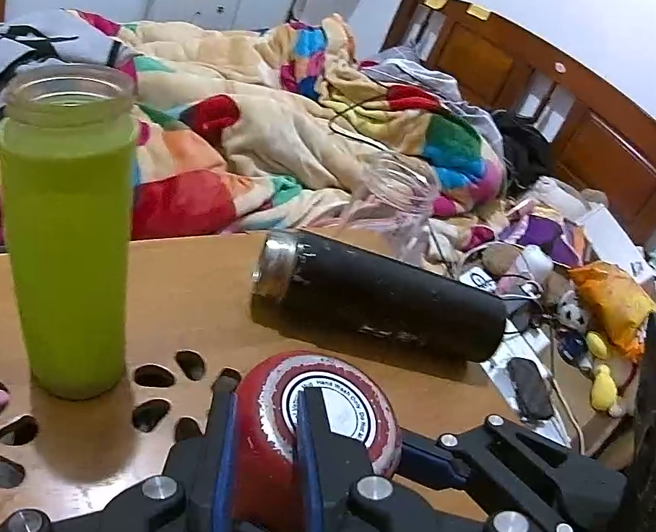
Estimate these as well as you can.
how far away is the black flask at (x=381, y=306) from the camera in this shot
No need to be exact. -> Approximately 33 centimeters.
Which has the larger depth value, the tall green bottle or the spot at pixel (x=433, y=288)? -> The spot at pixel (x=433, y=288).
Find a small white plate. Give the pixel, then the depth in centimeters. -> I can't spot any small white plate.
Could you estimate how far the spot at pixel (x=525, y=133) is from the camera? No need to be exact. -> Approximately 108 centimeters.
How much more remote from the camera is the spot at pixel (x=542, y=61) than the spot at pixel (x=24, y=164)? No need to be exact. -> Approximately 105 centimeters.
